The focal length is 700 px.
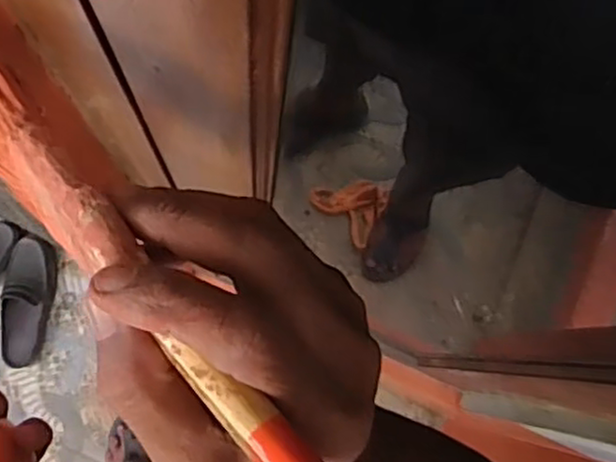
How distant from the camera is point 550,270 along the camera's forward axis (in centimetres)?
143.9

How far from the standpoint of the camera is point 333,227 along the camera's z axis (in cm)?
155.1

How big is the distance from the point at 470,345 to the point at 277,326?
1.43m

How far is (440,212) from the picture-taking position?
156.2 cm

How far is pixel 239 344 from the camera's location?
0.20 metres

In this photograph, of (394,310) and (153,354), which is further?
(394,310)

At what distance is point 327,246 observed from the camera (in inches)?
61.56

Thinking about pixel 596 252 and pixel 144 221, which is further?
pixel 596 252

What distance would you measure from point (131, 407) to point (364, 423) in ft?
0.24

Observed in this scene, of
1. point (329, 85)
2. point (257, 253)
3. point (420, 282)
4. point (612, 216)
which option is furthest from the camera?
point (420, 282)

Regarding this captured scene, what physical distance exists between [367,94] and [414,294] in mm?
463

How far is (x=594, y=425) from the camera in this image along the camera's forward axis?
2.268 feet

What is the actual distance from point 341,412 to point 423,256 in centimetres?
138.2

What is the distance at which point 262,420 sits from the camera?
0.640 feet

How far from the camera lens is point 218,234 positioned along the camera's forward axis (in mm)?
216

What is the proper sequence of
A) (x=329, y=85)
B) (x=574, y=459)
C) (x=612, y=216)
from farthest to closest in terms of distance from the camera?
(x=329, y=85) > (x=612, y=216) > (x=574, y=459)

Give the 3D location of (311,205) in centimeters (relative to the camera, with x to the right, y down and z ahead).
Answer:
(0.8, -5.5, 152.3)

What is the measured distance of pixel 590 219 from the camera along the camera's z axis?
1.34 meters

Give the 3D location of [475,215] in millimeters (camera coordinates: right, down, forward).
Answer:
(366, -34, 1540)

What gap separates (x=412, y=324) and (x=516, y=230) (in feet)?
1.03

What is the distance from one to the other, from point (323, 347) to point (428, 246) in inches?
53.94

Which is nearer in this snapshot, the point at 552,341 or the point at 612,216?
the point at 612,216

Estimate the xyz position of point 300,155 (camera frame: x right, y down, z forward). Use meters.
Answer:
(-0.016, -0.159, 1.474)
